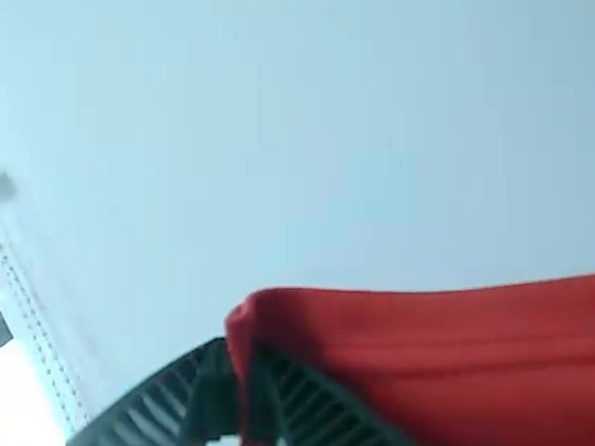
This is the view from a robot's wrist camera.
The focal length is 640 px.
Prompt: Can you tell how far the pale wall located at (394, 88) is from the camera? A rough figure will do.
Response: 22 inches

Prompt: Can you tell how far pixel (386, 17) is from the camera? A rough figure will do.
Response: 22 inches

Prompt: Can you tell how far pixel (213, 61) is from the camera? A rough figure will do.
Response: 23 inches

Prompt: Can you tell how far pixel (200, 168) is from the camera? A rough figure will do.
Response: 23 inches

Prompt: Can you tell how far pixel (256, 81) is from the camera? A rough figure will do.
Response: 23 inches

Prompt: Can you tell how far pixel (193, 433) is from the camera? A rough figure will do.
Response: 4 inches

